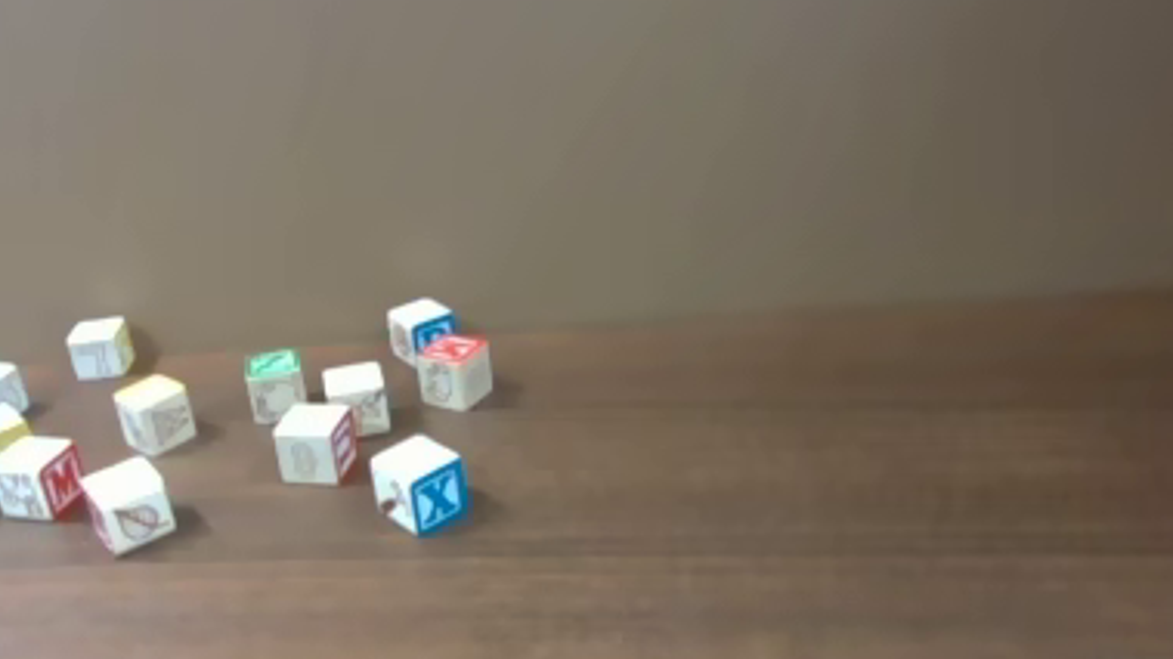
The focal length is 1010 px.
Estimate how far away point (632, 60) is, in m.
0.569
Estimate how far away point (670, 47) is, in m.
0.565
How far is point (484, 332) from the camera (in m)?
0.647
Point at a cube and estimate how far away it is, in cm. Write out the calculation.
Location: (320, 425)
Edge pixels: (277, 443), (354, 443)
Apparent span = 354 − 277 = 77 px
True span ≈ 3.8 cm
Depth = focal length × true span / apparent span = 1010 × 3.8 / 77 = 49.8 cm
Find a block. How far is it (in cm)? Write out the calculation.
Location: (416, 468)
Edge pixels: (400, 442), (443, 528)
Apparent span = √((443 − 400)² + (528 − 442)²) = 96 px
True span ≈ 4.3 cm
Depth = focal length × true span / apparent span = 1010 × 4.3 / 96 = 45.2 cm
